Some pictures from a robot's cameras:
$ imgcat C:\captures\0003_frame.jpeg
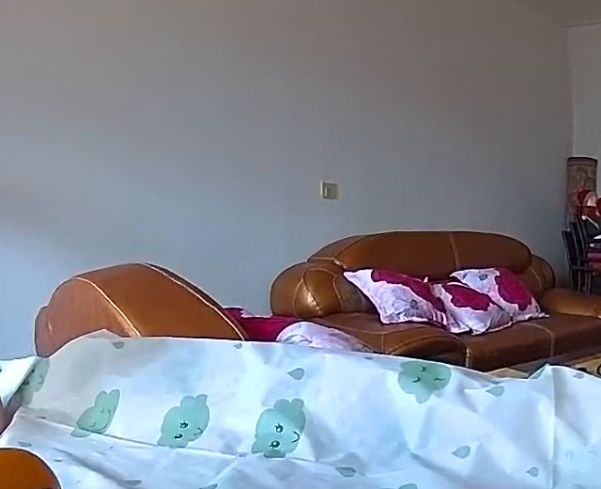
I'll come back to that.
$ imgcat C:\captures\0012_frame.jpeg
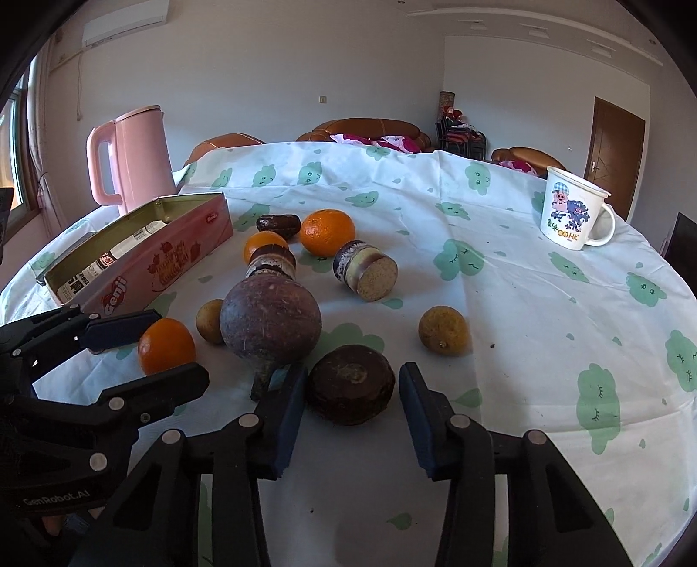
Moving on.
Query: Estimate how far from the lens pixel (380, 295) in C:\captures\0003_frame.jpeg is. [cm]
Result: It's about 266 cm away.
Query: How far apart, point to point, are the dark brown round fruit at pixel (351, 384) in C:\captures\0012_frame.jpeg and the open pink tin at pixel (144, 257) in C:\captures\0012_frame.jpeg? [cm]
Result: It's about 19 cm.
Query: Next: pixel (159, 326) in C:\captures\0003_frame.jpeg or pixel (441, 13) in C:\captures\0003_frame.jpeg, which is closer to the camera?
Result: I'd say pixel (159, 326) in C:\captures\0003_frame.jpeg.
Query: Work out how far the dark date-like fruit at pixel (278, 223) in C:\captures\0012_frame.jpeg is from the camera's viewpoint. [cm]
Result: Around 23 cm.
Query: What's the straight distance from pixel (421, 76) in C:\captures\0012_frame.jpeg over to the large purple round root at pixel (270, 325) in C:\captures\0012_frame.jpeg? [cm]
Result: Straight line: 462 cm.
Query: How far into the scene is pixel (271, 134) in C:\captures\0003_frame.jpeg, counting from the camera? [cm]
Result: Its depth is about 304 cm.
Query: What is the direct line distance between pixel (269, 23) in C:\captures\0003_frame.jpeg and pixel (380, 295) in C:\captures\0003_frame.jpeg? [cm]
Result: I get 162 cm.
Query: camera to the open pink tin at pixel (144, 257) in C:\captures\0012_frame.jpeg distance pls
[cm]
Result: The camera is 16 cm from the open pink tin at pixel (144, 257) in C:\captures\0012_frame.jpeg.
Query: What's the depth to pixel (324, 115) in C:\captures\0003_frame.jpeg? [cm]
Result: 322 cm from the camera.
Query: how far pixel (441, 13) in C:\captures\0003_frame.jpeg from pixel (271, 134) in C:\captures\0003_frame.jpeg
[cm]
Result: Straight line: 168 cm.
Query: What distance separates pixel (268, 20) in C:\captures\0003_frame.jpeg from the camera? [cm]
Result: Its depth is about 303 cm.
